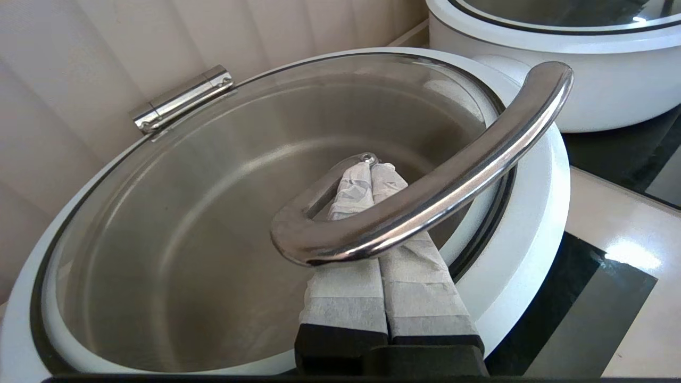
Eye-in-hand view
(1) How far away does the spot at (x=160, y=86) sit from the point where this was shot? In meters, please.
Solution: Around 0.350 m.
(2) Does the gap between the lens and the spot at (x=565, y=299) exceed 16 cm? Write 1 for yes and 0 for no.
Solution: 1
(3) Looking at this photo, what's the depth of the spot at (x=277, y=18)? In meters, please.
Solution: Depth: 0.393 m.
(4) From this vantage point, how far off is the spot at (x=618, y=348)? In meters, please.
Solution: 0.276 m or so.
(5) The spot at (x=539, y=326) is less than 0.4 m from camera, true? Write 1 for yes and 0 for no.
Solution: 1
